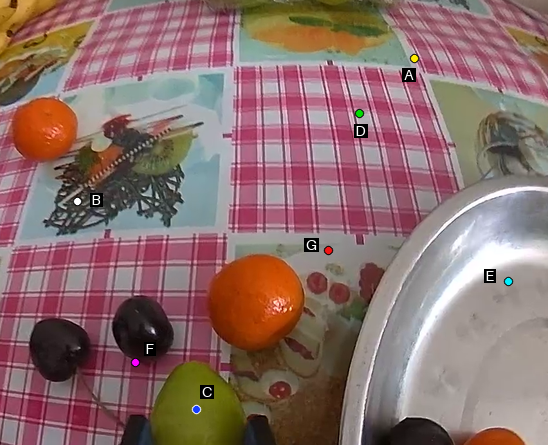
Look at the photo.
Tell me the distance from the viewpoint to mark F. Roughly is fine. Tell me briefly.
Looks like 16cm.
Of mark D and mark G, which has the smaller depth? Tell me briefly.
Mark G is the nearer one.
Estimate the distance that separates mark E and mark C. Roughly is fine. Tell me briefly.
I get 16cm.
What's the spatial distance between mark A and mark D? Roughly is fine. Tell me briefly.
Estimated: 8cm.
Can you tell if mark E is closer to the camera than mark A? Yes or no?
yes
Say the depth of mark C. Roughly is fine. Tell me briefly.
Approximately 11cm.
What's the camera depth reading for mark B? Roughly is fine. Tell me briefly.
Estimated at 20cm.
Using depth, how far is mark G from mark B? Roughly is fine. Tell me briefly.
They're about 14cm apart.
